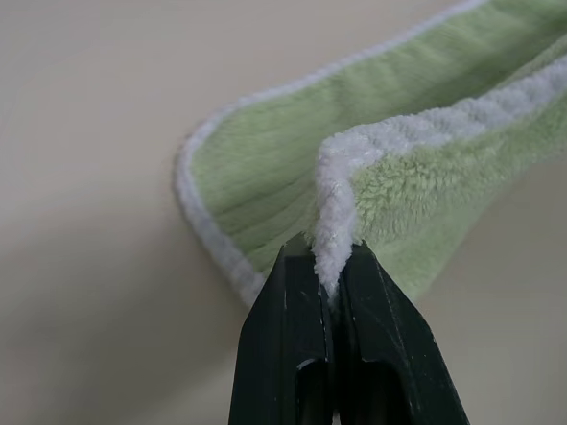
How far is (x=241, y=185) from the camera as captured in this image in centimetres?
18.2

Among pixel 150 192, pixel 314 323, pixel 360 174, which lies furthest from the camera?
pixel 150 192

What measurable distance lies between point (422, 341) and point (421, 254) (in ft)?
0.20

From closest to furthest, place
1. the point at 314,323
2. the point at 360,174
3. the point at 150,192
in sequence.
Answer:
the point at 314,323 < the point at 360,174 < the point at 150,192

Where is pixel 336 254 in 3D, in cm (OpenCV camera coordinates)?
(1.0, 0.8, 7.1)

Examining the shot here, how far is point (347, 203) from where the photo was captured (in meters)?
0.08

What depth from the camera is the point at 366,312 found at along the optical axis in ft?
0.21

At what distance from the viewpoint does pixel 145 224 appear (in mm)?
173

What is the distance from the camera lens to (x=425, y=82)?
214mm

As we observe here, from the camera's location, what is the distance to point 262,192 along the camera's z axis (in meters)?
0.18

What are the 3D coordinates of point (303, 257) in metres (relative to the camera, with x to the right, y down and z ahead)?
(0.004, 0.009, 0.073)

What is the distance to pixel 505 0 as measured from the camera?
0.25 m

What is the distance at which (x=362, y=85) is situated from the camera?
0.700 feet

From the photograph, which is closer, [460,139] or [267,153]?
[460,139]

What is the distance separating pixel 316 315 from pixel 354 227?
22 millimetres

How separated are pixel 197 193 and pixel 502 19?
0.23m

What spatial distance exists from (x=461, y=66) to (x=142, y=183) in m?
0.19

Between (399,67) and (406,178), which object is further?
(399,67)

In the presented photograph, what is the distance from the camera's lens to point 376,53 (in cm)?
22.7

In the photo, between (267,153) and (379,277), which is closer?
(379,277)

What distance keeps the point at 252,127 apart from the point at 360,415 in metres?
0.16

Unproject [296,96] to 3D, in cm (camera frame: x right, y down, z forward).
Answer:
(0.8, -6.5, 21.2)
